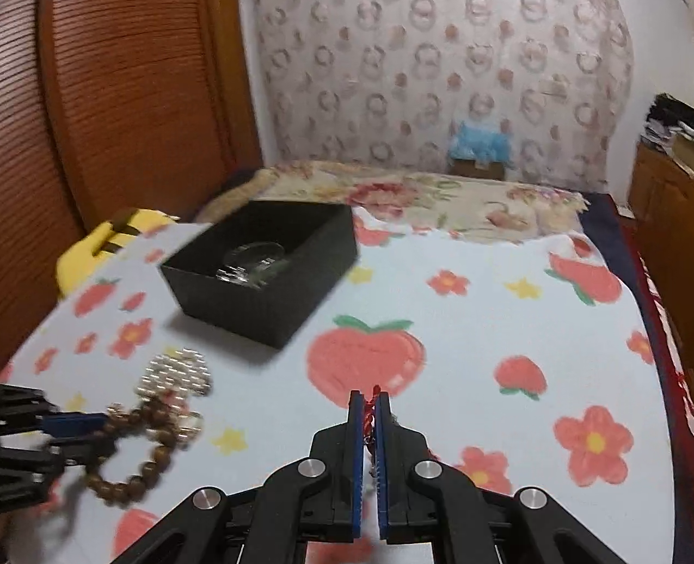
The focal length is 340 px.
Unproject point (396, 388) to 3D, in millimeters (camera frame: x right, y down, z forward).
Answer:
(30, 65, 196)

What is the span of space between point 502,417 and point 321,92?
2.249 meters

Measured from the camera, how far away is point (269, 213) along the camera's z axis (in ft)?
1.096

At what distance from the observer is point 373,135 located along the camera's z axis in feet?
6.652

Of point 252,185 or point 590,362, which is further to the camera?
point 252,185

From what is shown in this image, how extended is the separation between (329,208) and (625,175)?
215.5 centimetres

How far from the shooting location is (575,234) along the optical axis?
76.5 cm

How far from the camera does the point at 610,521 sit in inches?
3.82

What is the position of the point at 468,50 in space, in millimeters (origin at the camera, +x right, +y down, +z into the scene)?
(659, -1362, 1500)

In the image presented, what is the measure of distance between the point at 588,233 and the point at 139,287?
1145mm

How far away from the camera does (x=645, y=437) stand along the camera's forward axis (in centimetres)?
12.6

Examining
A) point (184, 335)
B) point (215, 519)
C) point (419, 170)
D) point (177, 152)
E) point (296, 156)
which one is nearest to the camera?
point (215, 519)

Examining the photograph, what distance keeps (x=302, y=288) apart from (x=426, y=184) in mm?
1122

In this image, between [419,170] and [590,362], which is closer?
[590,362]

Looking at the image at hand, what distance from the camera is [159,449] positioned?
0.542ft

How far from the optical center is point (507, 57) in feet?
4.711

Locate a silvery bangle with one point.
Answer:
[251,263]

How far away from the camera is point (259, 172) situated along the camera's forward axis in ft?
4.607
